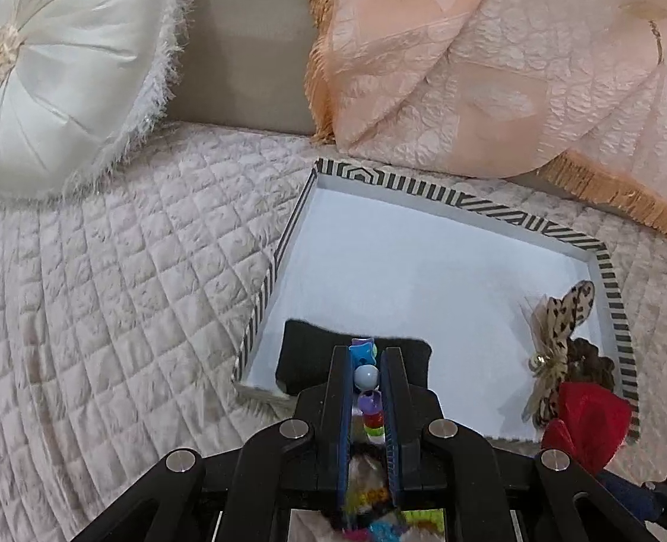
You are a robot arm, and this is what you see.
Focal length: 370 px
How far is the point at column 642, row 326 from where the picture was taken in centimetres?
It's roughly 31.2 cm from the lens.
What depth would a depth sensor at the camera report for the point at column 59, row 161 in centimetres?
The depth is 29.6 cm.
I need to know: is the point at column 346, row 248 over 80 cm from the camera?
No.
